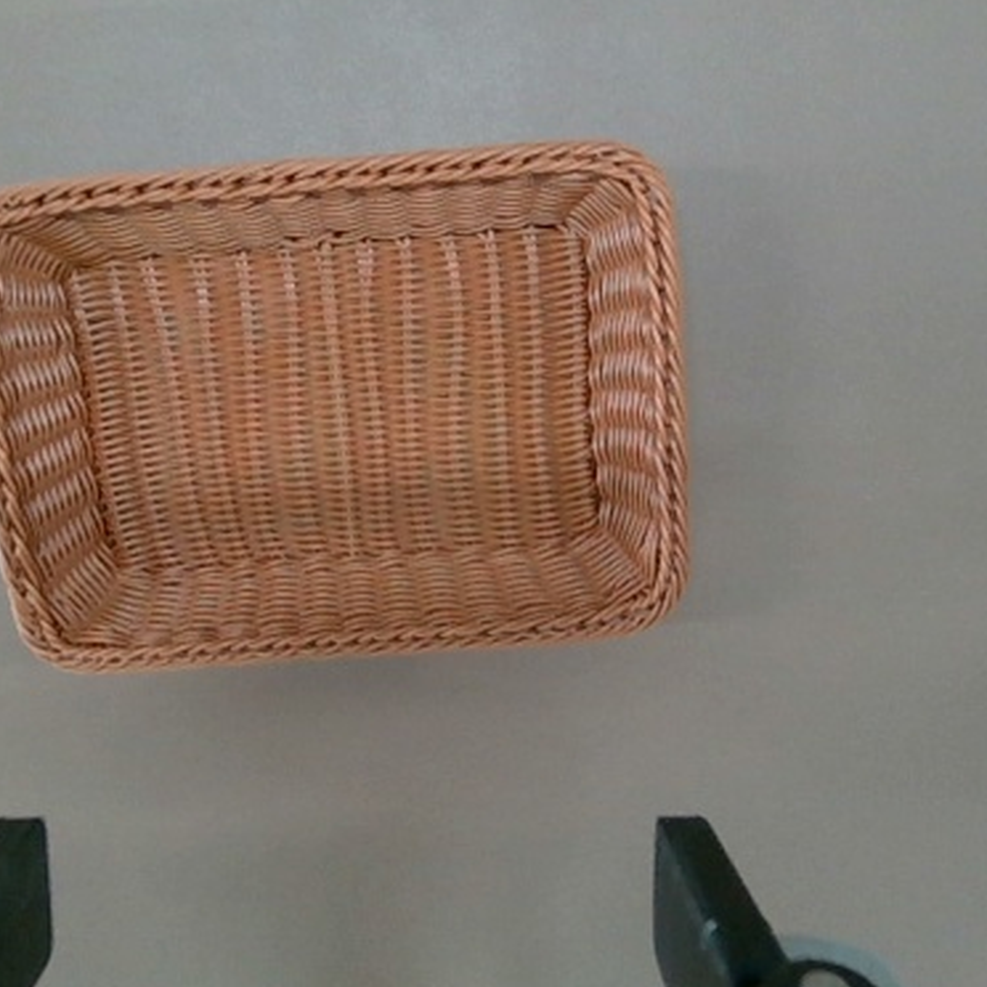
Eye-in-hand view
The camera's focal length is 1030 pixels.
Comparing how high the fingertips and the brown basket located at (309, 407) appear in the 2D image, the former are lower.
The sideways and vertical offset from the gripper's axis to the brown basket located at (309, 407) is 4.9 cm to the left and 5.2 cm up.
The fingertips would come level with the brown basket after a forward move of 39.0 cm.
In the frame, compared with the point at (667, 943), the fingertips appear higher.
